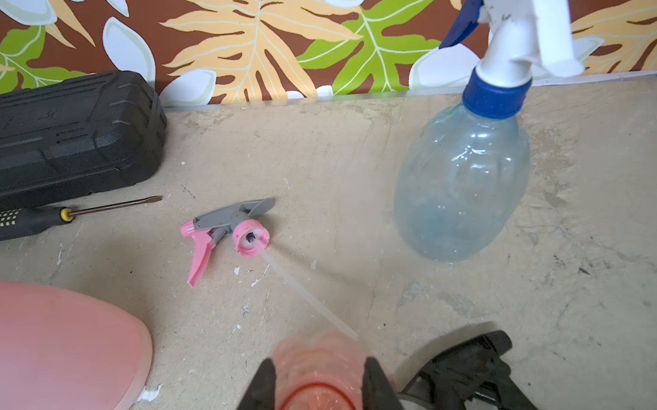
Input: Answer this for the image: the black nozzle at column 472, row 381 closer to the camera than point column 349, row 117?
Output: Yes.
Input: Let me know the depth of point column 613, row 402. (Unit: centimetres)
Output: 18.8 cm.
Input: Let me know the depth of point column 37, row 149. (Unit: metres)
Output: 0.269 m.
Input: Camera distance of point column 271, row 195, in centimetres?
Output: 30.4 cm.
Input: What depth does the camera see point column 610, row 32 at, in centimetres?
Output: 36.4 cm.
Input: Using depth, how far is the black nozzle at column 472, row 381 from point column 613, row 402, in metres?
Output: 0.093 m.
